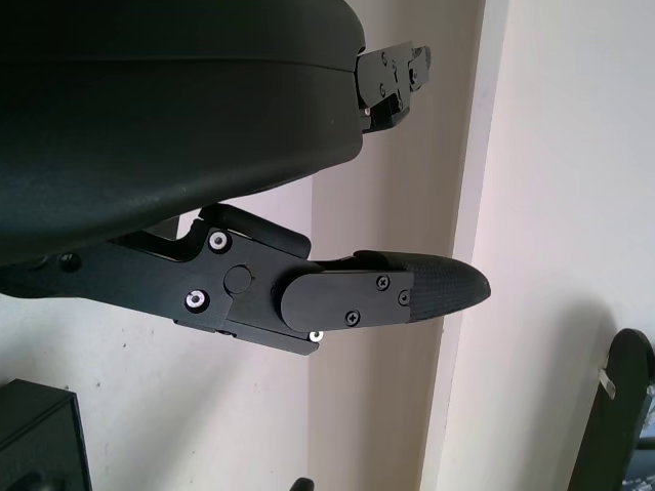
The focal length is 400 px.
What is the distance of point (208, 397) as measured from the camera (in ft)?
0.910

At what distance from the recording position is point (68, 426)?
5.92 inches

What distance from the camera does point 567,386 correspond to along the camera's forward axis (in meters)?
0.462

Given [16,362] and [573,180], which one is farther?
[573,180]

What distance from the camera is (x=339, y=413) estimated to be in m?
0.468

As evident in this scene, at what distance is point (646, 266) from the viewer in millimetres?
414

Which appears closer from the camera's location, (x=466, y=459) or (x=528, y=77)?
(x=528, y=77)

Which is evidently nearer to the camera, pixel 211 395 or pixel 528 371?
pixel 211 395

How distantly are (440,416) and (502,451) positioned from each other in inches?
5.00

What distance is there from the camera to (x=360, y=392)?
45.8 cm

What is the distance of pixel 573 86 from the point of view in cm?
35.6

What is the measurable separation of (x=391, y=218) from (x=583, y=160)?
0.621ft

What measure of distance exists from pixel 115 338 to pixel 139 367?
26mm

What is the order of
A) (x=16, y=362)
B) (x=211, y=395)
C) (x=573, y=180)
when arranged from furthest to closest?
(x=573, y=180) → (x=211, y=395) → (x=16, y=362)

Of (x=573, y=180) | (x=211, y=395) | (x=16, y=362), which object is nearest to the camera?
(x=16, y=362)

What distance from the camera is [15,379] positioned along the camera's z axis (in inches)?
6.13

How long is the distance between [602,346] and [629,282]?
0.079 metres

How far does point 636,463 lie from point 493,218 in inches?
12.16

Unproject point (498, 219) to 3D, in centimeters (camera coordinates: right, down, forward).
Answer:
(16.8, -2.5, 39.4)

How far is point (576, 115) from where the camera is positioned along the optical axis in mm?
364

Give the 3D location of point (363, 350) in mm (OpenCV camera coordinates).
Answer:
(39, 114, 440)

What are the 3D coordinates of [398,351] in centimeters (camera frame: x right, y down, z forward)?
(7.7, 11.5, 43.7)

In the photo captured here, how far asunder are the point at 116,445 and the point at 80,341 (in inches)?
2.51
